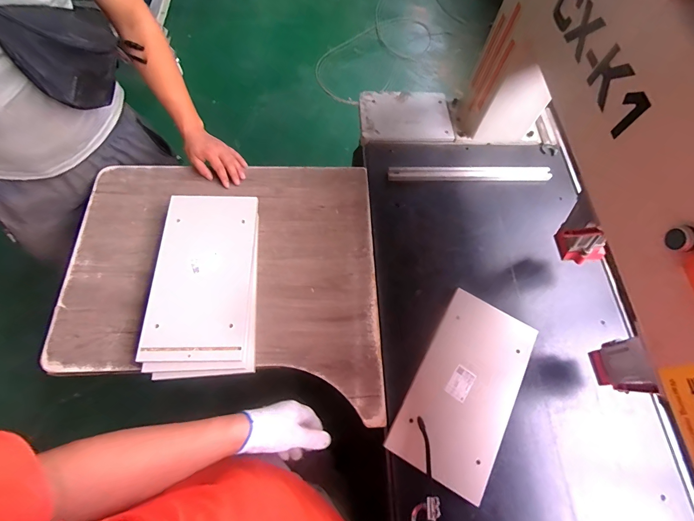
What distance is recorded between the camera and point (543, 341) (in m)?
0.738

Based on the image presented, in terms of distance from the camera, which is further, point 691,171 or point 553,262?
point 553,262

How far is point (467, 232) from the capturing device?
816mm

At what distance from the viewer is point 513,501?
0.607 metres

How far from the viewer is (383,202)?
839 millimetres

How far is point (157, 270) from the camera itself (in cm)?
68.0

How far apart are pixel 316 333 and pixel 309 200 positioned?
1.051 ft

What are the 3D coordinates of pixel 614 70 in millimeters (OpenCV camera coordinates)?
(367, -261, 467)

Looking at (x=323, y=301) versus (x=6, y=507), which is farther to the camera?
(x=323, y=301)

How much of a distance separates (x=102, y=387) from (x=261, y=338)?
4.290 feet

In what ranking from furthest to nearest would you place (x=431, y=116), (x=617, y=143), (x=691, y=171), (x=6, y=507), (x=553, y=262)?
(x=431, y=116) > (x=553, y=262) > (x=617, y=143) > (x=691, y=171) > (x=6, y=507)

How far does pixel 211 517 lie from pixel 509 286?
2.306 feet

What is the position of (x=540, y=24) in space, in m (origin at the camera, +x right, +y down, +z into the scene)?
(0.364, -0.443, 0.639)

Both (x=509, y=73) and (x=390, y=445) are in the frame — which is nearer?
(x=390, y=445)

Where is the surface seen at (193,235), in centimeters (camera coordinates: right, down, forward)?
(-32.3, -5.2, 71.5)

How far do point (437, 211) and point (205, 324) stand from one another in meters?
0.579

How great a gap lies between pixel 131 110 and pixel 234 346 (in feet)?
2.184

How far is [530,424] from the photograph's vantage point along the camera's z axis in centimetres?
65.4

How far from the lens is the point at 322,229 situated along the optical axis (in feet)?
2.629

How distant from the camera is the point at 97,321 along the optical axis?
69.5 centimetres

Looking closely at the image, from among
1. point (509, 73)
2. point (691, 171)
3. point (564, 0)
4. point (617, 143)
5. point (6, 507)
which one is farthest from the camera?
point (509, 73)

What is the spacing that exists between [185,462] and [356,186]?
64.3 centimetres

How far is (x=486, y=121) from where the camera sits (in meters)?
0.879
